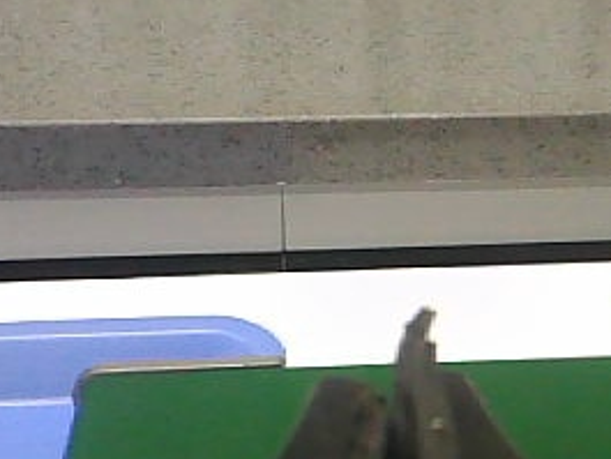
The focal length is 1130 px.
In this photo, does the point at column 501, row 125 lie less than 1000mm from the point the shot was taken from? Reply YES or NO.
YES
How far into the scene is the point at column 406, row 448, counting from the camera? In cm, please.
9.5cm
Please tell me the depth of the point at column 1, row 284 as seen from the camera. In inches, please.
24.2in
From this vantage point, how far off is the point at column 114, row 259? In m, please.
0.622m
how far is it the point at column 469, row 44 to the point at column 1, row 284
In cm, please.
29.2cm
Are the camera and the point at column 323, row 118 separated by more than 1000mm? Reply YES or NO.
NO
